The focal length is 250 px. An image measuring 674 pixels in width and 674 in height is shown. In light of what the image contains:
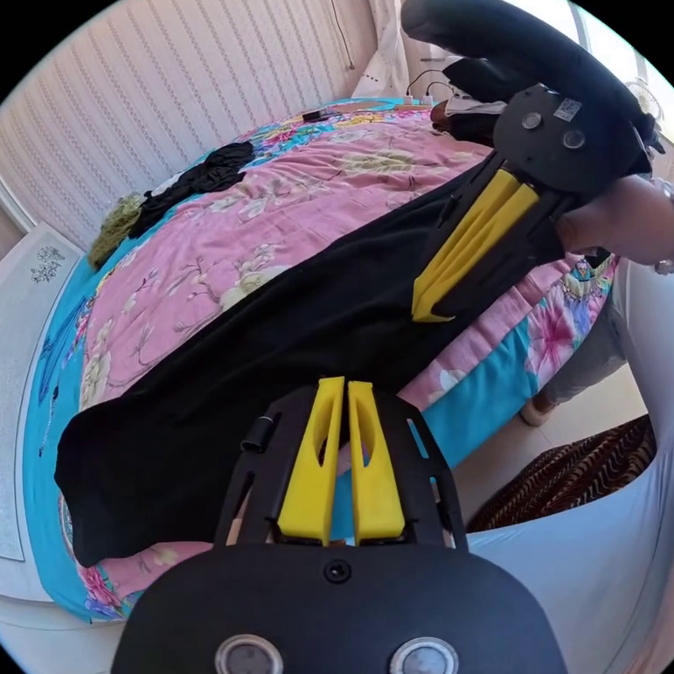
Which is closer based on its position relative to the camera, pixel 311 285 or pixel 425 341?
pixel 425 341

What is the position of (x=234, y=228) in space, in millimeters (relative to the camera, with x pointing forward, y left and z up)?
(460, 206, 225)

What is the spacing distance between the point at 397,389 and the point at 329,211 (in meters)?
0.346

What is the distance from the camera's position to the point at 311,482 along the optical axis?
66mm

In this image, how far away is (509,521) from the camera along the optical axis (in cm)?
36.0

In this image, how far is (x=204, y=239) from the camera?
459mm

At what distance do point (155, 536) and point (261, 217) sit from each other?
1.758 feet

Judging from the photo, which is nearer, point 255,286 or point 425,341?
point 425,341

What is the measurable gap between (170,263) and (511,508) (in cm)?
96.0

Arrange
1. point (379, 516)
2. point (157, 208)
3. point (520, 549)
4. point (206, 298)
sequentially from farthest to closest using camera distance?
point (157, 208), point (206, 298), point (520, 549), point (379, 516)

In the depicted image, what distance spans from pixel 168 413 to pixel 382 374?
23.2 cm

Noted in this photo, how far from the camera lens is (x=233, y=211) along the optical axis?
525 mm

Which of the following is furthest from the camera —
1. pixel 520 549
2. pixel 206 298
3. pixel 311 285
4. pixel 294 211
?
pixel 294 211

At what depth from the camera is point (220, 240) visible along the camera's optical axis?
438mm

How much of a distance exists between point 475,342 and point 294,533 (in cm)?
24.1

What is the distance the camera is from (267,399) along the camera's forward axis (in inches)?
8.64

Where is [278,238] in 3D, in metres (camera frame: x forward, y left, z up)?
(0.391, 0.096, 0.165)

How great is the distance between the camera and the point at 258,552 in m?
0.041

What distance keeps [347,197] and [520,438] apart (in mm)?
853

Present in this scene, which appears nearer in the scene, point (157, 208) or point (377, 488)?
point (377, 488)

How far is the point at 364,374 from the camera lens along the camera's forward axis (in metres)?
0.208

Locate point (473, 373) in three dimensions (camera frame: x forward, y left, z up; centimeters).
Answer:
(23.0, -14.1, -3.4)

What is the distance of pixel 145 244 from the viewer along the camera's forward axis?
619mm
